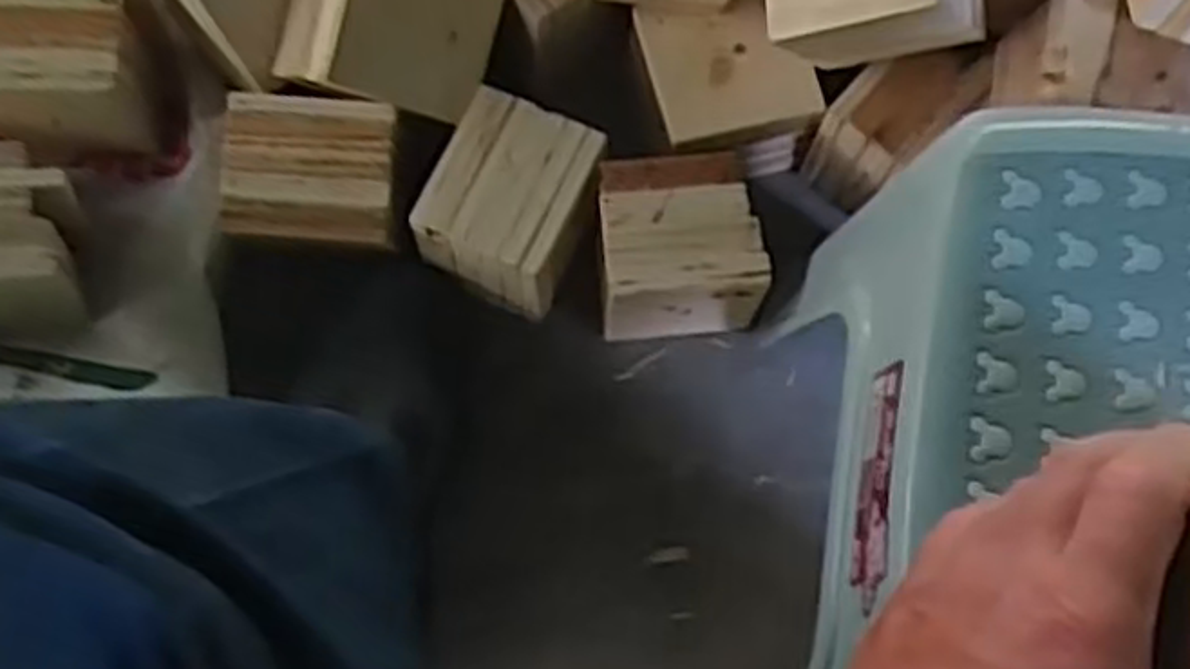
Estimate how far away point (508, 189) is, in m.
0.674
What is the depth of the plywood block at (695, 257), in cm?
71.5
